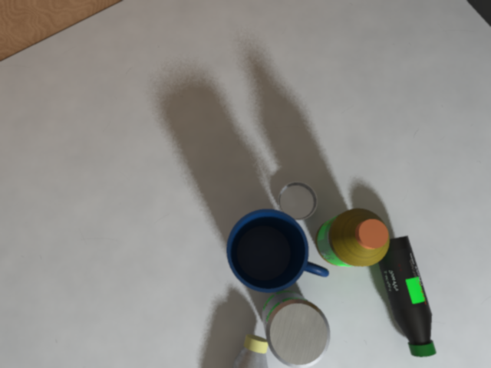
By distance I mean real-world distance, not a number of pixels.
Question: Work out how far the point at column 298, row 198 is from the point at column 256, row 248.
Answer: 0.10 m

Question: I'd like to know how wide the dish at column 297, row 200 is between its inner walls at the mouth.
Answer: 0.05 m

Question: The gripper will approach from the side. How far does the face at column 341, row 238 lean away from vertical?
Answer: 36 degrees

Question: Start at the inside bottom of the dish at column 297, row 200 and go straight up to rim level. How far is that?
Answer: 0.01 m

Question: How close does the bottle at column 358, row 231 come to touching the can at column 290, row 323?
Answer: 0.06 m

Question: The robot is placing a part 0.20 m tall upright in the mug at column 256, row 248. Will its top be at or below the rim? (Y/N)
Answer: N

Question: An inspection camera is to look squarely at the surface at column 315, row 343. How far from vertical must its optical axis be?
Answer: 0 degrees

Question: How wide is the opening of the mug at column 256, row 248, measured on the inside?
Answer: 0.08 m

